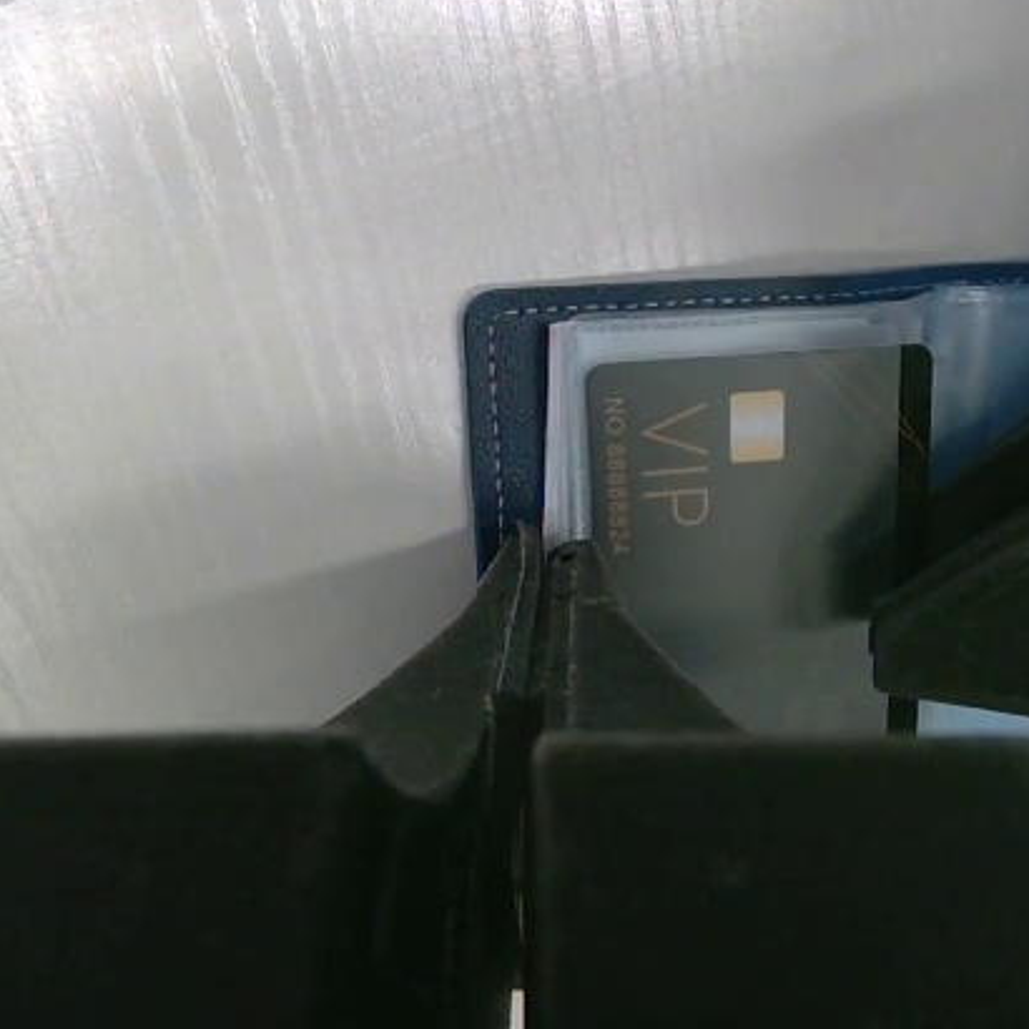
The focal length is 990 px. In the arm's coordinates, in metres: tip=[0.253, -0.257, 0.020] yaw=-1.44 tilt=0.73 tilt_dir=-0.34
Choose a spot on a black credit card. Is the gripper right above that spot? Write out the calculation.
Black credit card: pixel (756, 478)
Where the gripper would land: (549, 550)
Offset right in the image ≈ 0.030 m
Offset up in the image ≈ 0.011 m
Image right, in the arm's axes = (cos(yaw), sin(yaw)) = (cos(-1.44), sin(-1.44)) = (0.130, -0.991)
Image up, in the arm's axes = (-sin(yaw), cos(yaw)) = (0.991, 0.130)
Move = offset right * image right + offset up * image up = 0.030 * (0.130, -0.991) + 0.011 * (0.991, 0.130) = (0.015, -0.028) m
Target = tip + move = (0.253, -0.257) + (0.015, -0.028) = (0.268, -0.285) m
Length of the move = sqrt(0.015^2 + (-0.028)^2) = 0.032 m
Lined up (within 0.02 m)? 0.032 >= 0.02, so no
